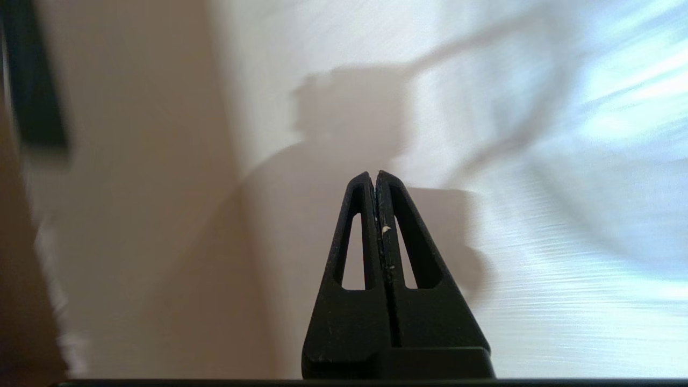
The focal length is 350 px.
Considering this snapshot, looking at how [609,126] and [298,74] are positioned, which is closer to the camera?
[609,126]

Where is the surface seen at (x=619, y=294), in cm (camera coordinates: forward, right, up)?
(17.9, 14.3, -5.2)

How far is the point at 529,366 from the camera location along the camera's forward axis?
19.9cm

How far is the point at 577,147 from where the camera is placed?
13.0 cm

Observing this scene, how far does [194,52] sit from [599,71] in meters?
0.220

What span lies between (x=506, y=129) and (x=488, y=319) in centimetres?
11.2

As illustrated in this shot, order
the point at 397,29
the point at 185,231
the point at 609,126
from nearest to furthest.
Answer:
the point at 609,126
the point at 397,29
the point at 185,231

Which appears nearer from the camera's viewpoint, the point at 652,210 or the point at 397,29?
the point at 652,210

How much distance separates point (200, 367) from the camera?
0.269 m

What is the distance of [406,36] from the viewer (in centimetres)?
18.4

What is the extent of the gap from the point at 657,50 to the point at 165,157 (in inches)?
10.37

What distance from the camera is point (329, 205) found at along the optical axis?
21.8 centimetres

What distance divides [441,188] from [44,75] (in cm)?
29.2

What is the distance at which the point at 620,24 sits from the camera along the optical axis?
0.113m

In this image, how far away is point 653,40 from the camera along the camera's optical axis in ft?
0.366

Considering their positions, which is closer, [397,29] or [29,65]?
[397,29]

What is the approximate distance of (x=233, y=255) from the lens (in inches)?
9.62

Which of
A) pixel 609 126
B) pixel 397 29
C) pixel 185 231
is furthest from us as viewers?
pixel 185 231

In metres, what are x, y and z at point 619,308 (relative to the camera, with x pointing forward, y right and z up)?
(0.181, 0.144, -0.059)

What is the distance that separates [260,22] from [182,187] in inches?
4.84

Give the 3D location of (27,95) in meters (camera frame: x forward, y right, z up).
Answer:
(0.260, -0.242, 0.076)

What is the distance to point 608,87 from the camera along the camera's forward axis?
4.72 inches

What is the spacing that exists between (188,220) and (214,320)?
78 millimetres
